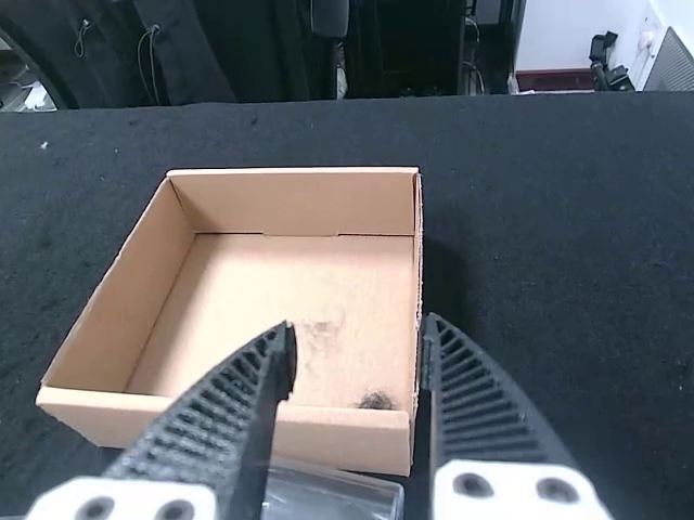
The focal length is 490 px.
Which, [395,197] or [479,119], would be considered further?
[479,119]

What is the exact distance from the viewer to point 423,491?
0.682 ft

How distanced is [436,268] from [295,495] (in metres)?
0.140

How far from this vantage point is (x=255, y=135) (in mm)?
385

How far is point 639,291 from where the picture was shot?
256mm

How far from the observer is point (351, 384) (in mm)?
244

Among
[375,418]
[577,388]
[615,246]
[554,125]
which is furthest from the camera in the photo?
[554,125]

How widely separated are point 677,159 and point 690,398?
166mm

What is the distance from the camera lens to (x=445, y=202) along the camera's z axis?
313 millimetres

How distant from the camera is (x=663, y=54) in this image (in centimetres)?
81.7

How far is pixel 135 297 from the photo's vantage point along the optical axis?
0.270m

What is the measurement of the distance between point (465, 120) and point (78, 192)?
0.291 meters

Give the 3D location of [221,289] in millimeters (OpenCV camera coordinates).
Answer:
(-71, 22, 296)

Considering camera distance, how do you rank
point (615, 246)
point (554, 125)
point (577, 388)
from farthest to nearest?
point (554, 125)
point (615, 246)
point (577, 388)

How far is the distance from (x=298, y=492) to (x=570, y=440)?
119mm

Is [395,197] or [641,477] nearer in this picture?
[641,477]

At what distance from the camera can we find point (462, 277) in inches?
10.81

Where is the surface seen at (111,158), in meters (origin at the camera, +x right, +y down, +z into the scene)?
(-0.180, -0.075, 0.389)

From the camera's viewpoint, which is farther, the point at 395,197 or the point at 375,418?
the point at 395,197

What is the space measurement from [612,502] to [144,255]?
9.97 inches

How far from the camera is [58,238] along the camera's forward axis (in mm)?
336

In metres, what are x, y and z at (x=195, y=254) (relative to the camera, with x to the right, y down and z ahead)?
(-0.093, 0.000, 0.318)

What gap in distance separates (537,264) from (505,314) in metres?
0.039
